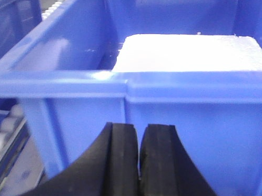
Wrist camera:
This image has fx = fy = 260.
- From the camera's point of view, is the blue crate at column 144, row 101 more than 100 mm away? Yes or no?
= Yes
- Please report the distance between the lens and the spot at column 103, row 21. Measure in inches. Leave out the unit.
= 23.7
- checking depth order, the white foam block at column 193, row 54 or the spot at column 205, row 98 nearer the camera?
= spot at column 205, row 98
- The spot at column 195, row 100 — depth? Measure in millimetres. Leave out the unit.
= 191
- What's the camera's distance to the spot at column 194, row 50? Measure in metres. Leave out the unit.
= 0.442
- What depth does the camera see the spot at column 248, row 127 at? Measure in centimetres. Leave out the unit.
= 22.8
